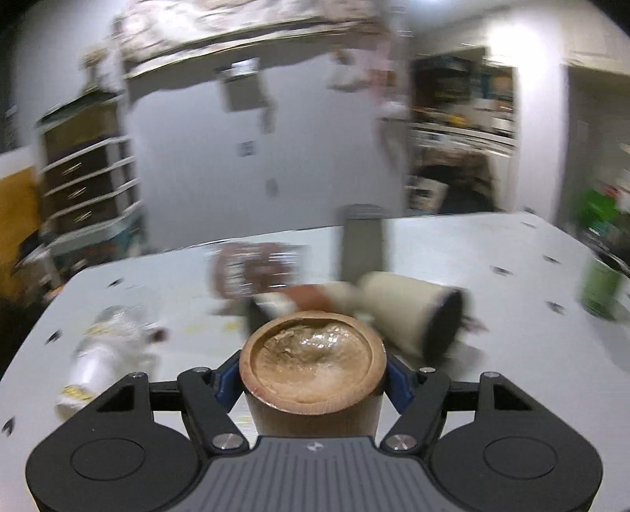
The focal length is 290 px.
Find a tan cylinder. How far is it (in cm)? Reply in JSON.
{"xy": [353, 411], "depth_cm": 10.4}
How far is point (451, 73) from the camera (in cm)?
219.1
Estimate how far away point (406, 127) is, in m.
1.05
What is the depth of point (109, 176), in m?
0.77
